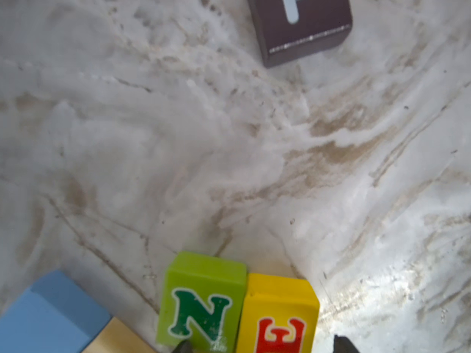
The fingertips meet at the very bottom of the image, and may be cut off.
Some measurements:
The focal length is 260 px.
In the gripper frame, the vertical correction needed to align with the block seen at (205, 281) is 2.4 centimeters up.
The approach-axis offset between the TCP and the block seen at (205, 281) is 0.9 centimeters.
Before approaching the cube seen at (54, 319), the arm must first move 7.8 centimeters left and 1.1 centimeters up.
